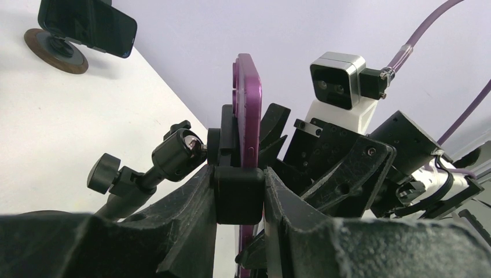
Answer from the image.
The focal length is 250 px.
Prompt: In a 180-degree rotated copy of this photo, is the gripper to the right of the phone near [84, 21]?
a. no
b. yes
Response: a

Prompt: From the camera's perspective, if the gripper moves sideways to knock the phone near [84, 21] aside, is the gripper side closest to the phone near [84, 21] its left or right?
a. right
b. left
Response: b

